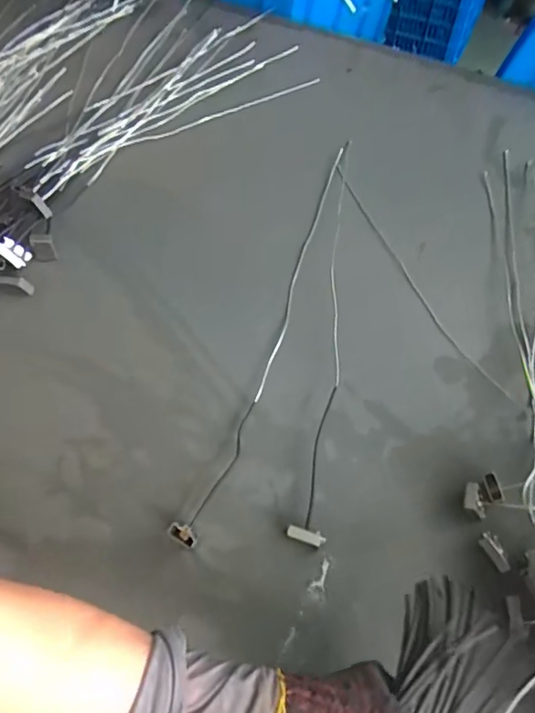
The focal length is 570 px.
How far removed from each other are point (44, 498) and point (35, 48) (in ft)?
2.332

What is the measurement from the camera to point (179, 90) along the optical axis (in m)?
0.851

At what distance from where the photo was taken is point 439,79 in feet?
2.777

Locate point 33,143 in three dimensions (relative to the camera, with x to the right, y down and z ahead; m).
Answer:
(-0.329, -0.299, 0.797)

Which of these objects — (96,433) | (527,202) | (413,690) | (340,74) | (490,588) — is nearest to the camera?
(413,690)

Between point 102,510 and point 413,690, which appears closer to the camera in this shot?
point 413,690

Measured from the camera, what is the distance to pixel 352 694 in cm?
37.2

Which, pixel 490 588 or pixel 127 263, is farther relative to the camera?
pixel 127 263

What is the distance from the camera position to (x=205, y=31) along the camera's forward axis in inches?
35.05

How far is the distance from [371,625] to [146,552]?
21.7 centimetres

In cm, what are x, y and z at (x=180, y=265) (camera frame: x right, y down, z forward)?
(-11.5, -12.0, 75.3)

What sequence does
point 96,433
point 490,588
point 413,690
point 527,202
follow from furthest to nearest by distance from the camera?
point 527,202 → point 96,433 → point 490,588 → point 413,690

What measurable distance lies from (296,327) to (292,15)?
0.613m

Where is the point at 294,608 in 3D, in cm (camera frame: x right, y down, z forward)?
(2.4, 23.0, 51.8)

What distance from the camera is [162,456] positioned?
574mm

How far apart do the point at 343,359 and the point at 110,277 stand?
32.6 centimetres

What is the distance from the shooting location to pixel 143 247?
75.4 centimetres

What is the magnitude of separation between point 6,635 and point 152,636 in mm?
91

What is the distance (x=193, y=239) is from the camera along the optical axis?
774 millimetres

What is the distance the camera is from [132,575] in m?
0.530

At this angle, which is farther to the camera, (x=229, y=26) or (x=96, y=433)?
(x=229, y=26)

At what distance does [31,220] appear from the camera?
27.67 inches

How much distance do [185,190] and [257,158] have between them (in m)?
0.117
